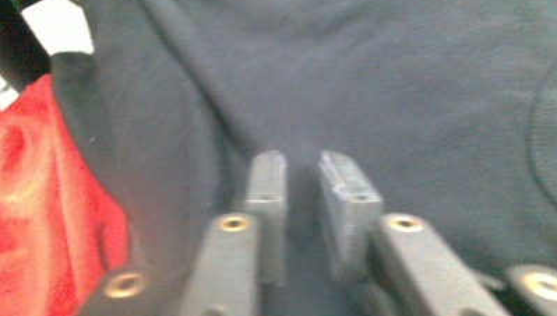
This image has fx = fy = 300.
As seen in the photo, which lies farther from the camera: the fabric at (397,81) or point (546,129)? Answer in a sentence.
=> Comparing how far the fabric at (397,81) and point (546,129) are from the camera, the farther is the fabric at (397,81).
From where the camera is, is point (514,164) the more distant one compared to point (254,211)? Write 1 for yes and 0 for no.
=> 1
